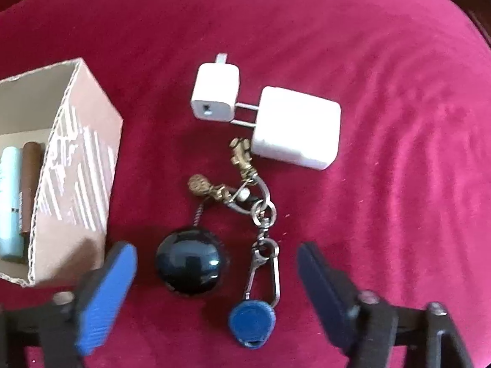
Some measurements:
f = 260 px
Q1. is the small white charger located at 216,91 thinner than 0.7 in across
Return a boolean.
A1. False

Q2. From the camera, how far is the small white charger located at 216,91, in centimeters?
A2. 15.7 cm.

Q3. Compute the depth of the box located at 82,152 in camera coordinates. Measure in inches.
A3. 4.8 in.

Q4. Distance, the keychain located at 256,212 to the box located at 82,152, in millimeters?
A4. 103 mm.

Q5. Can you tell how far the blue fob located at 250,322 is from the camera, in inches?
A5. 5.1 in.

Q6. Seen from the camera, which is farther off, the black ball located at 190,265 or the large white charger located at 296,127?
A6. The large white charger.

